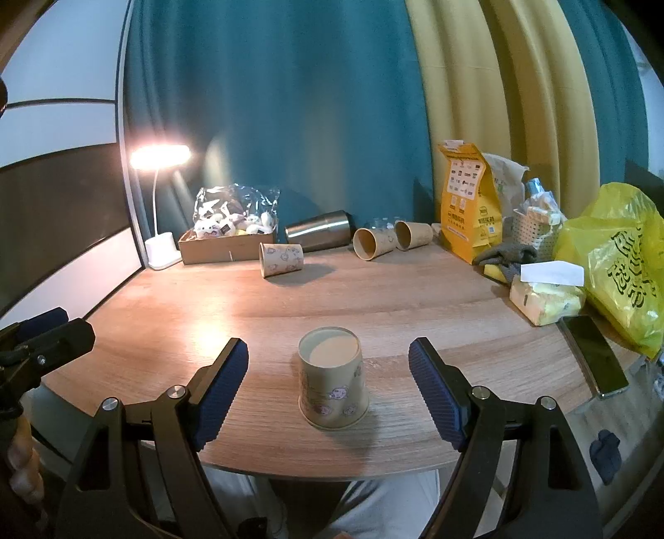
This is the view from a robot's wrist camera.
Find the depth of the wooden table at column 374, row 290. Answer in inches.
Roughly 17in from the viewpoint.

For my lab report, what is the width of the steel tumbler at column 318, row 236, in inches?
About 3in.

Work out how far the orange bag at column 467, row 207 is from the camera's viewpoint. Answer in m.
That's 0.46m.

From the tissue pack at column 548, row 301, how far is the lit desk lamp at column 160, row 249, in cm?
I get 85cm.

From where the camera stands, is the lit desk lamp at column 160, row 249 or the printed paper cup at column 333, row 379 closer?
The printed paper cup, it seems.

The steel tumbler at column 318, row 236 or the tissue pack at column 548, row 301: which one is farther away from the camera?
The steel tumbler is the farther one.

